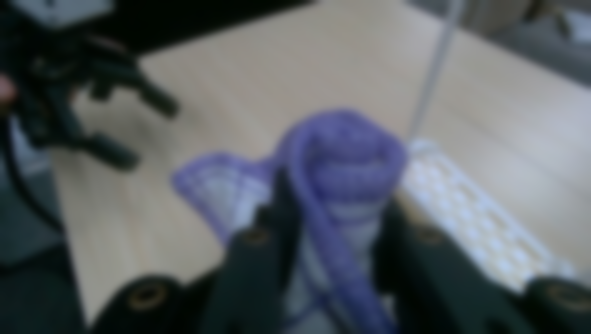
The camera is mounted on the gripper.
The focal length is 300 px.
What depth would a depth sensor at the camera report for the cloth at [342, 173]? Approximately 8.1 cm.
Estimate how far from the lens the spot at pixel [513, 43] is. Approximately 162.7 cm.
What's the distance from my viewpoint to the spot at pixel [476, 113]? Approximately 36.1 cm.
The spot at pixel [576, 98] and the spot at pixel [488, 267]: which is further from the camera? The spot at pixel [576, 98].
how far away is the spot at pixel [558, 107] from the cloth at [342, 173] Approximately 42.9 cm.
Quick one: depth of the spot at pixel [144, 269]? Approximately 24.6 cm.
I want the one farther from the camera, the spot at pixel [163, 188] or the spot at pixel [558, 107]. The spot at pixel [558, 107].
